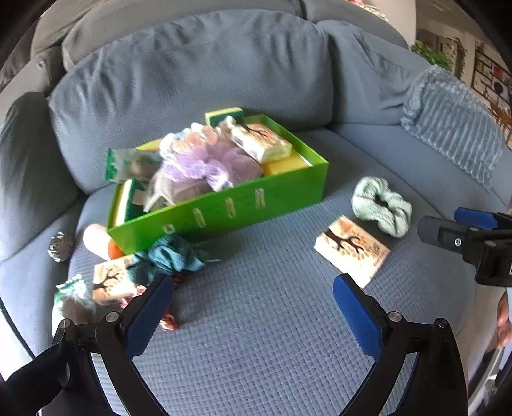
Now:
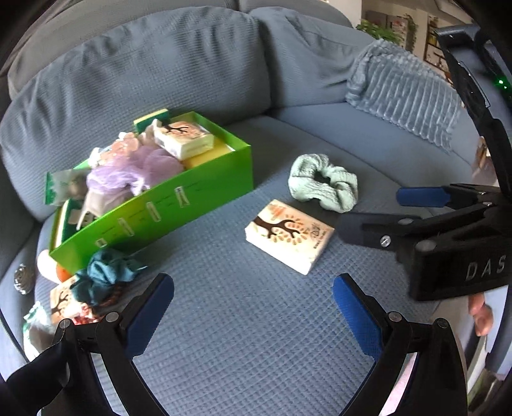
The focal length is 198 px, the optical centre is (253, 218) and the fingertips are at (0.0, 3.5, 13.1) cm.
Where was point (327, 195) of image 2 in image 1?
[387, 219]
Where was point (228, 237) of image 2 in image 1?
[297, 244]
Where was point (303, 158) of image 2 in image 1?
[367, 180]
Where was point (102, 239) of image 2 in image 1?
[171, 225]
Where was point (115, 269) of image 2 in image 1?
[185, 258]
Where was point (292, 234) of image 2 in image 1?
[357, 250]
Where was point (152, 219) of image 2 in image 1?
[227, 214]
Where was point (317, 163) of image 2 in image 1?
[378, 186]
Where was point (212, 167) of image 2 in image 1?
[292, 176]
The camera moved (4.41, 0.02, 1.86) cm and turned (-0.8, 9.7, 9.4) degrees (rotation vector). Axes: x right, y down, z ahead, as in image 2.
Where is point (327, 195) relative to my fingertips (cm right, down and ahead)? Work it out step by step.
In image 1: (387, 219)
Lens distortion: too large to triangulate
Depth ≈ 21.7 cm
Right of the camera ≈ 8.6 cm
Down from the camera ≈ -2.7 cm
From the fingertips = (right, down, depth) - fingertips = (8.6, -2.7, 21.7) - (0.0, 3.5, 13.1) = (8.6, -6.2, 8.6) cm
Would the fingertips close on that exact spot? no
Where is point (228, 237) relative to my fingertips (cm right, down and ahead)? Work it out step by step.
In image 1: (297, 244)
Lens distortion: small
Without the rotation = (297, 244) rotated by (0.8, -9.7, -9.4) degrees = (266, 236)
Parallax in x = 266 - 228 = 38 px
Pixels from centre = 266 - 253 = 13 px
Depth = (focal length × move right - pixels from centre × move ahead) / parallax = (198 × 4.41 - 13 × 1.86) / 38 = (873.18 - 24.18) / 38 = 849 / 38 = 22.3 cm
Right of the camera = (x - centre x) × depth / focal length = (228 - 253) × 22.3 / 198 = -2.8 cm
Down from the camera = (y - centre y) × depth / focal length = (237 - 218) × 22.3 / 198 = 2.1 cm
From the fingertips = (right, down, depth) - fingertips = (-2.8, 2.1, 22.3) - (0.0, 3.5, 13.1) = (-2.8, -1.4, 9.2) cm
Would the fingertips close on that exact spot? no
